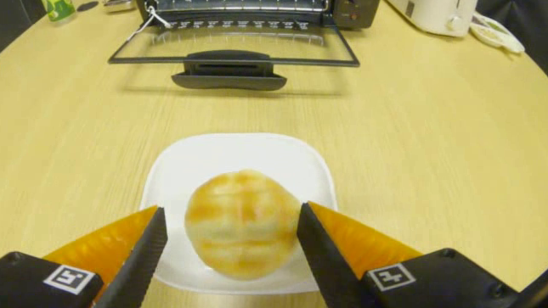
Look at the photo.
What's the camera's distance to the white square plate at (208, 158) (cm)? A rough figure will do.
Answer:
22 centimeters from the camera.
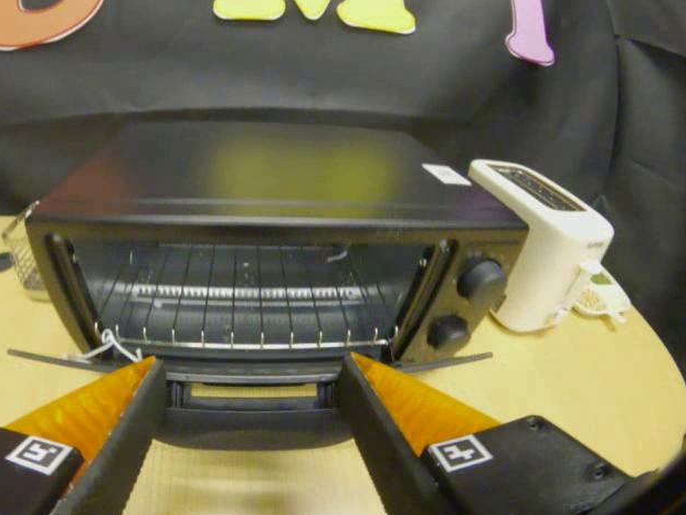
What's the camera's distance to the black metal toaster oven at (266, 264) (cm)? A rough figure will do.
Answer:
38 centimeters from the camera.
